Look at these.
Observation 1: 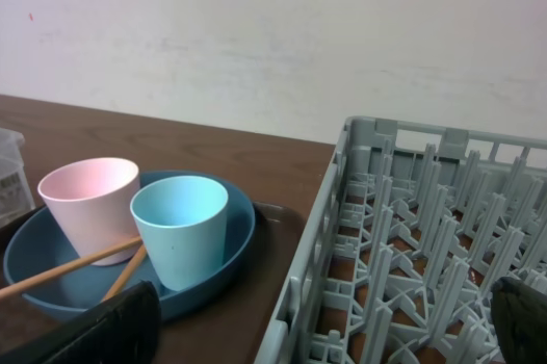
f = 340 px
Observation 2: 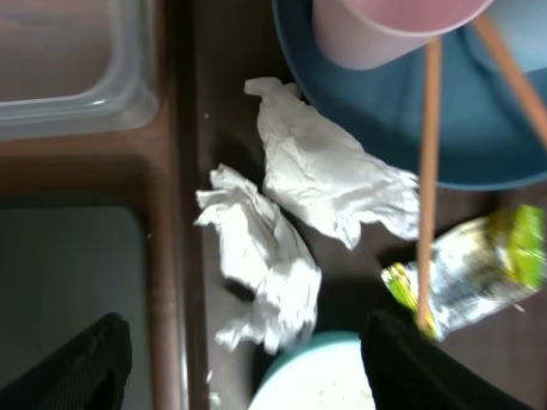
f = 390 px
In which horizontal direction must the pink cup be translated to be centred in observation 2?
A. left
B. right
A
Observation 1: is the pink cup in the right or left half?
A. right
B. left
B
